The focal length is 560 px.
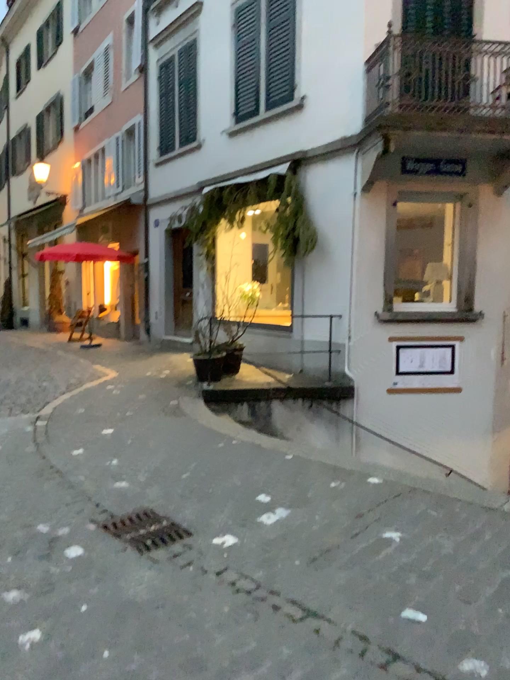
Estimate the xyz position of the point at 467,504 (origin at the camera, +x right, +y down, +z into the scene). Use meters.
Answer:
(1.33, 1.07, 3.50)

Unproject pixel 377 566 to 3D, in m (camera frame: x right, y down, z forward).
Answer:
(0.62, 1.17, 2.81)

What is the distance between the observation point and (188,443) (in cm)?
475

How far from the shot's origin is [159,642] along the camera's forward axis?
2227 millimetres

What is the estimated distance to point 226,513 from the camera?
11.5 feet

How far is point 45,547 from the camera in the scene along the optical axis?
9.90 ft

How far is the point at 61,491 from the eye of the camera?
3.81 m

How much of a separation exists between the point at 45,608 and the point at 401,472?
2.57 metres

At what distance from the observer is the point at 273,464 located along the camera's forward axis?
14.0 feet

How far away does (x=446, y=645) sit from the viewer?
2217 mm

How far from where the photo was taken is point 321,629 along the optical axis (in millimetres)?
2328

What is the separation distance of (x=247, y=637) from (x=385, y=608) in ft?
2.07

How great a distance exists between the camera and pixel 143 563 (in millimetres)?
2889

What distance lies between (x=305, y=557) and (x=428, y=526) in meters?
0.79

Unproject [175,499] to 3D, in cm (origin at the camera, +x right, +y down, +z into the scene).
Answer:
(-52, 110, 371)
